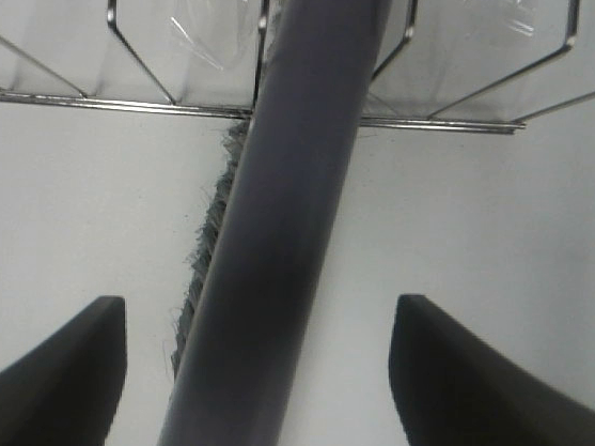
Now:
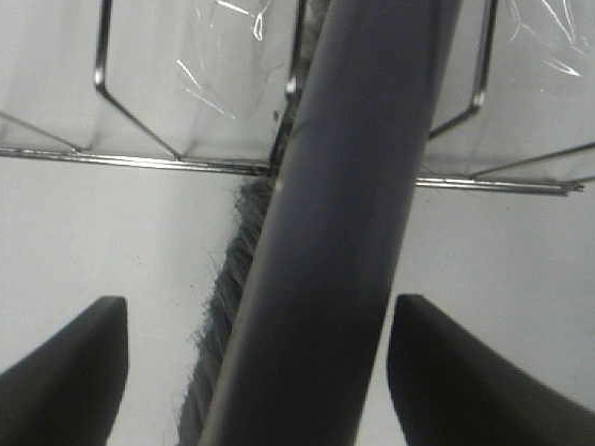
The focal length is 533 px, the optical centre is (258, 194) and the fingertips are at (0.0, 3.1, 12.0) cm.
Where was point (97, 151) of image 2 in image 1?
[102, 97]
